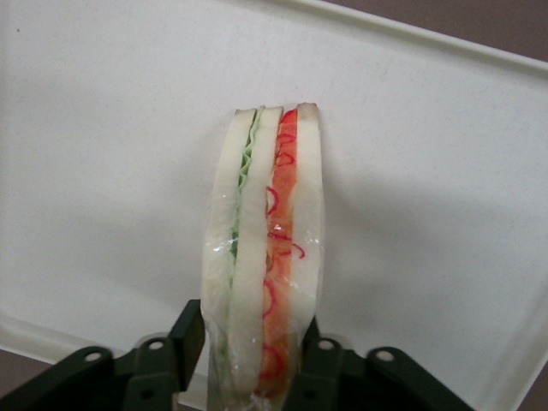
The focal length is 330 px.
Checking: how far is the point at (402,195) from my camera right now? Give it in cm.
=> 19.3 cm.
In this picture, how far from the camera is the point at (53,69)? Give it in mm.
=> 194 mm.
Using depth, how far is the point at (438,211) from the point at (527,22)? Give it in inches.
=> 4.0 in.
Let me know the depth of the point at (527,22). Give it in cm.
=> 16.5 cm.
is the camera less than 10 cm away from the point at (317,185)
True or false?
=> False.
